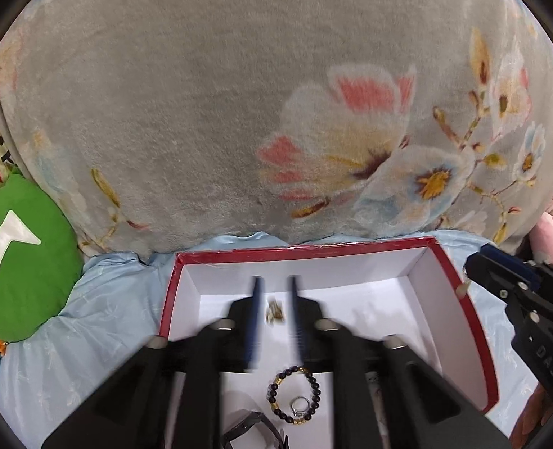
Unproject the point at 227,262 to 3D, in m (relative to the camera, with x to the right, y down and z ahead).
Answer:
(-0.053, 0.041, 0.234)

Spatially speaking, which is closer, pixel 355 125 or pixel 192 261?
pixel 355 125

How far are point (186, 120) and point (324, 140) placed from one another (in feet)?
0.479

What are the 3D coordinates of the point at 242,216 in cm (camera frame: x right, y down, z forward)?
(-4.8, -1.1, 30.9)

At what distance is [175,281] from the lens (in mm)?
204

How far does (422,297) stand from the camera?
26.2 centimetres

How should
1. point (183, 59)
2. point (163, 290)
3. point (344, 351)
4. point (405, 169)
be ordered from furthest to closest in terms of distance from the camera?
point (163, 290) > point (405, 169) > point (183, 59) > point (344, 351)

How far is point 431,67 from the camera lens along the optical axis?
14.8 cm

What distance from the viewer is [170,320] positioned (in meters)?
0.179

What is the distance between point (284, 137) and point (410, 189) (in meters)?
0.205

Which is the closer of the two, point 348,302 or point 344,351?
point 344,351

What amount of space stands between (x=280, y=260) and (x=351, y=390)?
194mm

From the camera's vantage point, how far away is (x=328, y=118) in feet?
0.658

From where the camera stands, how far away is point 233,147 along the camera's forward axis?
22.4 centimetres

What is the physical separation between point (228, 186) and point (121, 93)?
0.173 meters

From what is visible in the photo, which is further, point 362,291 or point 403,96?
point 362,291

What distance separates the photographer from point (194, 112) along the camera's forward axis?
188mm

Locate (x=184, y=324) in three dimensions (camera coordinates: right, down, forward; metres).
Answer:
(-0.100, 0.110, 0.210)

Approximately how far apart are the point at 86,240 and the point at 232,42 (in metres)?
0.425

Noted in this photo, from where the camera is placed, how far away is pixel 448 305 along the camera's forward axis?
20.7 centimetres

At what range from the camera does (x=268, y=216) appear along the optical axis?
1.017 feet

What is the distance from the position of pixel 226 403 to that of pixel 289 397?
0.227ft

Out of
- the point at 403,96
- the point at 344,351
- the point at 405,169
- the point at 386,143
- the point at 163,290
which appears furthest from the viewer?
the point at 163,290
